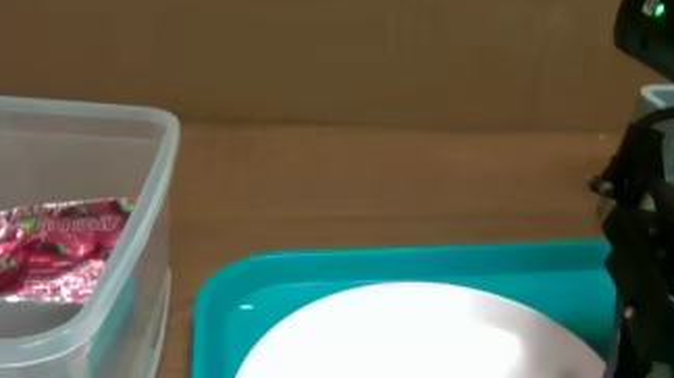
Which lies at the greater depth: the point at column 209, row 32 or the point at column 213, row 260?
The point at column 209, row 32.

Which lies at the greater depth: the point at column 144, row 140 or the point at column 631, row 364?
The point at column 144, row 140.

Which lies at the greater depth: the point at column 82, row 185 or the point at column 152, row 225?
The point at column 82, row 185.

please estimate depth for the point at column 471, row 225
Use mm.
492 mm.

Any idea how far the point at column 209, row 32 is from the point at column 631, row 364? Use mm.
440 mm.

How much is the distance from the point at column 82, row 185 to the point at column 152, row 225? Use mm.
105 mm.

